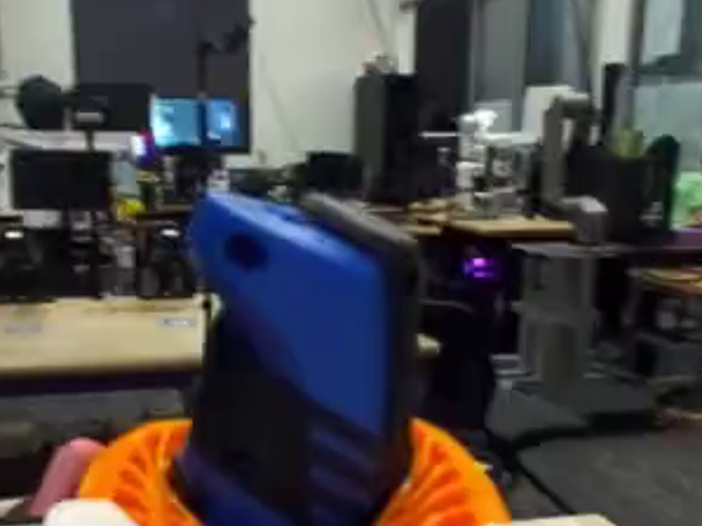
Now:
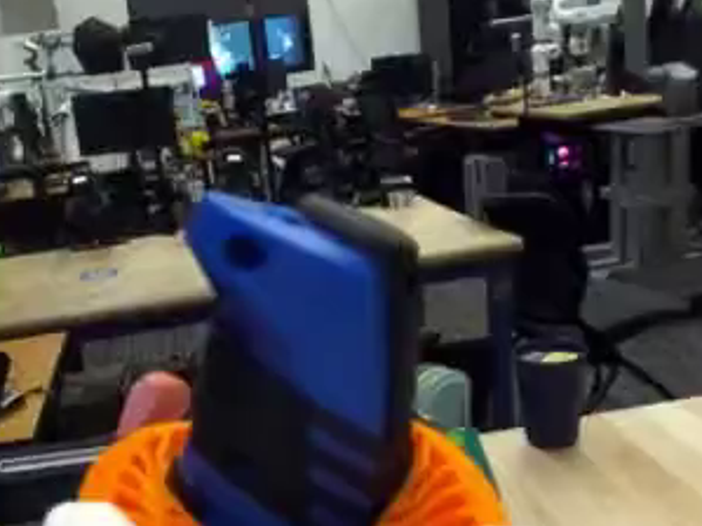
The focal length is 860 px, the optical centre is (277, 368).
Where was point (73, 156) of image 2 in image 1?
[6, 208]
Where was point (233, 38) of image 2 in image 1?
[175, 113]
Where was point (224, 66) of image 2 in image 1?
[162, 138]
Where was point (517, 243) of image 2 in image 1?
[434, 347]
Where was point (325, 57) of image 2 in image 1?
[261, 144]
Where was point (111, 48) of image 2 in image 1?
[55, 106]
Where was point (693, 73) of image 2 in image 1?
[601, 208]
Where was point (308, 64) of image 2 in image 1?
[245, 148]
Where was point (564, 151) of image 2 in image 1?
[480, 264]
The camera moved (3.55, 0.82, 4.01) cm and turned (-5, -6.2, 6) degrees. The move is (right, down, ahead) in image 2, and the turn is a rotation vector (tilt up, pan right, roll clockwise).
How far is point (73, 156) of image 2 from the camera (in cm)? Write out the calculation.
In image 1: (6, 208)
Lens distortion: small
With the camera's turn undone = (6, 208) rotated by (5, 6.2, -6) degrees = (82, 159)
Shift in x = 82 - 73 = 9 px, too small to triangulate
Estimated depth ≈ 438.4 cm
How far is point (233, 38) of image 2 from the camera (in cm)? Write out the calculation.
In image 1: (175, 113)
Lens distortion: small
With the camera's turn undone = (175, 113) rotated by (5, 6.2, -6) degrees = (236, 39)
Shift in x = 236 - 233 = 3 px, too small to triangulate
Estimated depth ≈ 544.5 cm
